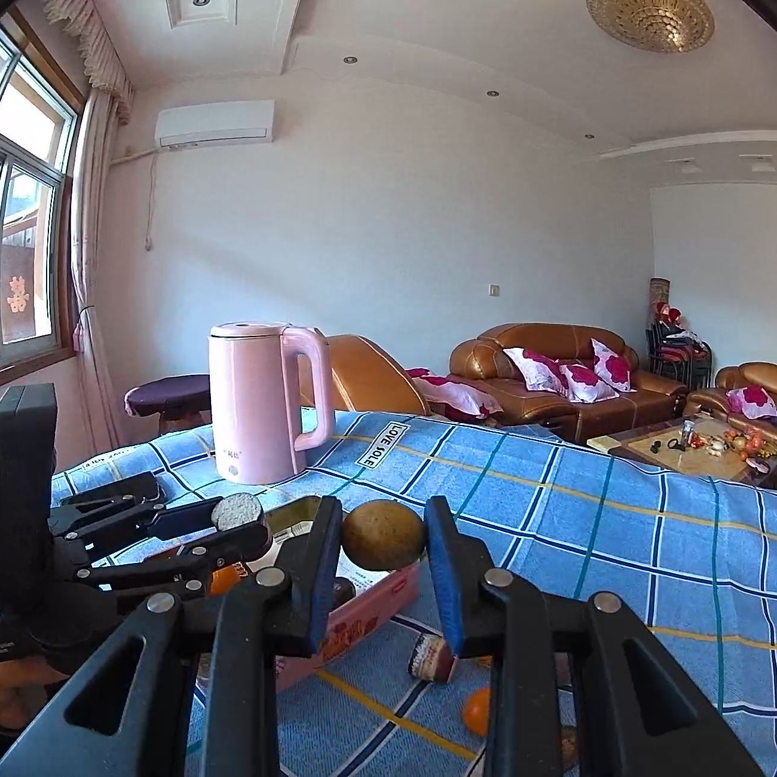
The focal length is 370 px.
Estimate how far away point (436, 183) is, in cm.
232.0
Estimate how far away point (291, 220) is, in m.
2.109
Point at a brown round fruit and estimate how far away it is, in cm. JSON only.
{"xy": [383, 535], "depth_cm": 10.7}
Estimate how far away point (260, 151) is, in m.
1.892
